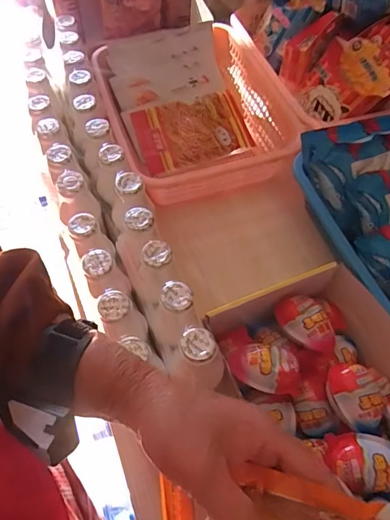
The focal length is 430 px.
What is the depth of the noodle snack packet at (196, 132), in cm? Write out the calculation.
Edge pixels: (133, 146), (243, 116)
Real span: about 18.1 cm
Span in the image = sqrt((243 - 133)^2 + (146 - 116)^2) = 114 px
Distance from the camera = focal length * real span / span in the image = 430 * 18.1 / 114 = 68.3 cm
